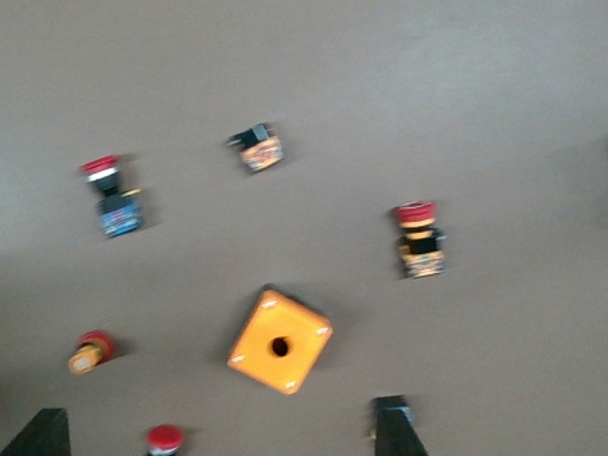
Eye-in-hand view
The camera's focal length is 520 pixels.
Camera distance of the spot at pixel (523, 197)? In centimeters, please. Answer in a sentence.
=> The spot at pixel (523, 197) is at a depth of 56.9 centimeters.
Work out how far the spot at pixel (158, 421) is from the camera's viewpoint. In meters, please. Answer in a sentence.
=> Along the camera's viewing axis, the spot at pixel (158, 421) is 0.572 meters out.
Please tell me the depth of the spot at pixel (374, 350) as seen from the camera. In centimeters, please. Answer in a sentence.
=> In camera coordinates, the spot at pixel (374, 350) has a depth of 58.0 centimeters.
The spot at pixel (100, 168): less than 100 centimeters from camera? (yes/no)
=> Yes
